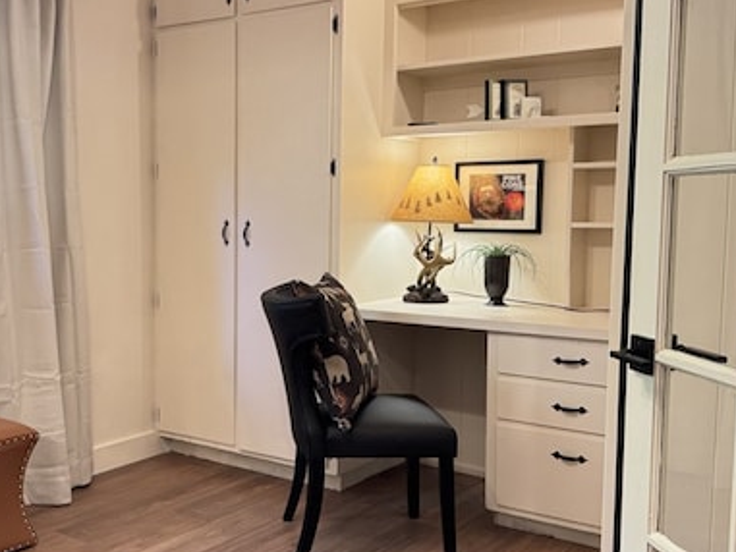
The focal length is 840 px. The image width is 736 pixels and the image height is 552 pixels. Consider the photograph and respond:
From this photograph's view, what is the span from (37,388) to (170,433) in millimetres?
855

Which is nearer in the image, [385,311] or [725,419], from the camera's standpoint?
[725,419]

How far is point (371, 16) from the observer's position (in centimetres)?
345

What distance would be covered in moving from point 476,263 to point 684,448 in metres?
2.30

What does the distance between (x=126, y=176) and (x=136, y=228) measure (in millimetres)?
243

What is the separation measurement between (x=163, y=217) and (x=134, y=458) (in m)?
1.13

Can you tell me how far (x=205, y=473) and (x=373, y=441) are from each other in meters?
1.24

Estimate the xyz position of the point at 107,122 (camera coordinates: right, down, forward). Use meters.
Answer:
(-1.15, -0.68, 3.60)

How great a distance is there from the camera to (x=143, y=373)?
3871 millimetres

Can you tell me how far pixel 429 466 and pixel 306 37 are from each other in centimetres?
199

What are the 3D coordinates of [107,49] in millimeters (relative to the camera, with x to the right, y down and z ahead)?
(-1143, -995, 3586)

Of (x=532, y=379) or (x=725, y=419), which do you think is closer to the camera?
(x=725, y=419)

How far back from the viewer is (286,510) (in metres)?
3.12

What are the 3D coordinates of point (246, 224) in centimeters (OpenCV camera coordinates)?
(-52, -22, 357)

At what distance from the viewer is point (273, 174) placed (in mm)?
3485

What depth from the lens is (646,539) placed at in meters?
1.57

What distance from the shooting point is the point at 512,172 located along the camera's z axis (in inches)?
143

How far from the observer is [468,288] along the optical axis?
380 centimetres

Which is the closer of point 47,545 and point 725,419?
point 725,419

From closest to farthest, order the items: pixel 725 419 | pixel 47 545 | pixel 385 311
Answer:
pixel 725 419
pixel 47 545
pixel 385 311

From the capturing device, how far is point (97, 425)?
11.9 ft

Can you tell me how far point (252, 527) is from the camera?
3.05m

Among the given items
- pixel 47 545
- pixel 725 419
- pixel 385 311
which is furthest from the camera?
pixel 385 311
